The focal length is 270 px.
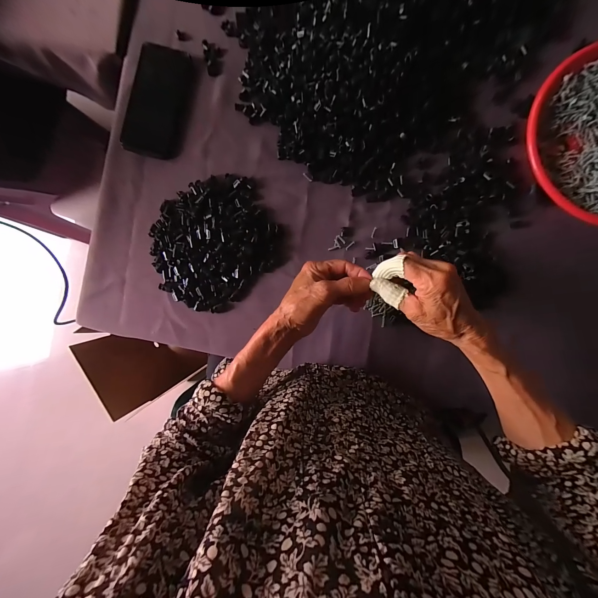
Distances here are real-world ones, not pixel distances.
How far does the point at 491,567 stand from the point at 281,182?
17.31 inches

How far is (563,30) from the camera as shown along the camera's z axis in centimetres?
36.5

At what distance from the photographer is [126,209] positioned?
420 millimetres

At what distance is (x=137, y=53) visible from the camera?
40.9 centimetres

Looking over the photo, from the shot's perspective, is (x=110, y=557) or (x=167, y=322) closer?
(x=110, y=557)

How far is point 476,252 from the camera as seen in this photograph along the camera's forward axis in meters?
0.372

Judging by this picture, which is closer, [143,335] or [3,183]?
[143,335]

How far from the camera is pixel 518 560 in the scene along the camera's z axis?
0.577 ft

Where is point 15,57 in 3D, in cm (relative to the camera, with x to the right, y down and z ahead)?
(-47.8, -40.6, 45.3)

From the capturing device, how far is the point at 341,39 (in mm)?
352

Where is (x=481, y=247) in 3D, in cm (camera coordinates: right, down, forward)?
(25.1, -7.1, 37.1)

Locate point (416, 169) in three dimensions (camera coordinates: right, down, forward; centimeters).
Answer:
(16.7, -18.4, 38.3)

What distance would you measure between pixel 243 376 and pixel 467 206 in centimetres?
37.7

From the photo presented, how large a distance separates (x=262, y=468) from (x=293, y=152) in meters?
0.390

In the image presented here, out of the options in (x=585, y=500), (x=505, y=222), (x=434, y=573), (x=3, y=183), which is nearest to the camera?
(x=434, y=573)

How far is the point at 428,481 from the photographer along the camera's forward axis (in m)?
0.225

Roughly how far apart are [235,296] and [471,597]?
361mm

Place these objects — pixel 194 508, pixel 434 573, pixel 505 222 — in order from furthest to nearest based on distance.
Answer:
pixel 505 222
pixel 194 508
pixel 434 573

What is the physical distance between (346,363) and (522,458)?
213mm

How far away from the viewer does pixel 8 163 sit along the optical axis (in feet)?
1.919

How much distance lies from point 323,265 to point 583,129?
40.6cm

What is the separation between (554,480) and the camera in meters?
0.270

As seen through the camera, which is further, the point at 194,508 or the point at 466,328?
the point at 466,328
